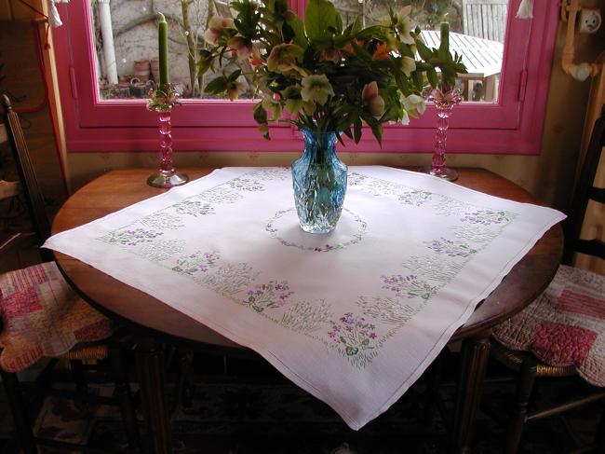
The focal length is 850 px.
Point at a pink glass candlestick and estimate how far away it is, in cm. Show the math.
Location: (166, 140)
Opposite edges: (165, 87), (168, 186)
Apparent size = sqrt((168 - 165)^2 + (186 - 87)^2) = 99 px
True size ≈ 27.0 cm
Distance from the camera = focal length * true size / apparent size = 850 * 27.0 / 99 = 231.8 cm
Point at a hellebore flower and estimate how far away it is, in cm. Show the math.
Location: (284, 57)
Opposite edges: (267, 67), (302, 48)
Apparent size = sqrt((302 - 267)^2 + (67 - 48)^2) = 40 px
True size ≈ 7.8 cm
Distance from the camera = focal length * true size / apparent size = 850 * 7.8 / 40 = 165.8 cm
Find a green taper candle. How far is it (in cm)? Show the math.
Location: (163, 48)
Opposite edges: (161, 13), (164, 85)
Apparent size = sqrt((164 - 161)^2 + (85 - 13)^2) = 72 px
True size ≈ 18.2 cm
Distance from the camera = focal length * true size / apparent size = 850 * 18.2 / 72 = 214.9 cm
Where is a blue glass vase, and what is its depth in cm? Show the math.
Location: (318, 183)
Opposite edges: (318, 232), (319, 132)
Apparent size = sqrt((319 - 318)^2 + (232 - 132)^2) = 100 px
True size ≈ 22.4 cm
Distance from the camera = focal length * true size / apparent size = 850 * 22.4 / 100 = 190.4 cm
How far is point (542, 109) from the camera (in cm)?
247.9
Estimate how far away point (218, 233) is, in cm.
194.1
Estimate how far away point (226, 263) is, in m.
1.791
